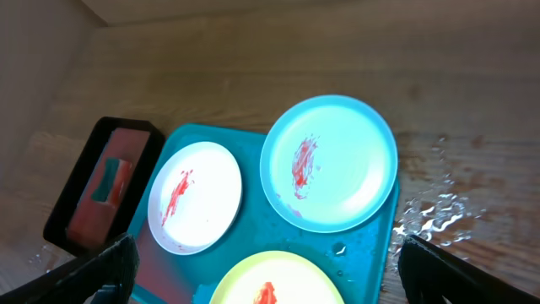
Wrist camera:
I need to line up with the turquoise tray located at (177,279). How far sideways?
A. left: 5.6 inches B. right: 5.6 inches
A
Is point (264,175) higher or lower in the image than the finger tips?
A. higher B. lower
A
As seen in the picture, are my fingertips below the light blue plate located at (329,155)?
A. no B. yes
B
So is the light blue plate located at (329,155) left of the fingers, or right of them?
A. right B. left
A
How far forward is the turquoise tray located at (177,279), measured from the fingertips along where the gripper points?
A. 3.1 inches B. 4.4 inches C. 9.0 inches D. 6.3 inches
C
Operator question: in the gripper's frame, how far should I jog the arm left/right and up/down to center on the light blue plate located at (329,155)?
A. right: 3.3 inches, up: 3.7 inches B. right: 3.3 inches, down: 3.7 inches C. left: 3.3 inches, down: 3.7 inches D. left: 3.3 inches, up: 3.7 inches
B
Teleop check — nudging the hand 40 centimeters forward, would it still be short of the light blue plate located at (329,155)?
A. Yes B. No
B
